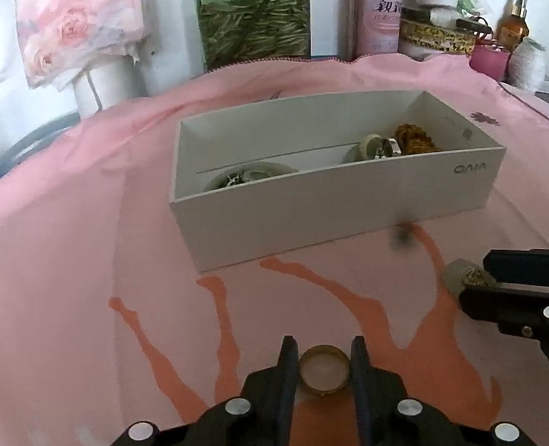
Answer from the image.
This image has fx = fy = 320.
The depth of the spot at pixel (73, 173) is 260 millimetres.
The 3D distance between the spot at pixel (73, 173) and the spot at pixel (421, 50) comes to 414 millimetres.
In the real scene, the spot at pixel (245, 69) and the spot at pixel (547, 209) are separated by 279 millimetres, point to point.
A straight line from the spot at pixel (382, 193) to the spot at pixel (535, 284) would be 92 millimetres long.
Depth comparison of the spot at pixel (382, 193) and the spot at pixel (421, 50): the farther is the spot at pixel (421, 50).
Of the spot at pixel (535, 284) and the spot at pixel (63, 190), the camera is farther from the spot at pixel (63, 190).
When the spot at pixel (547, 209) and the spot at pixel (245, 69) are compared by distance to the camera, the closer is the spot at pixel (547, 209).
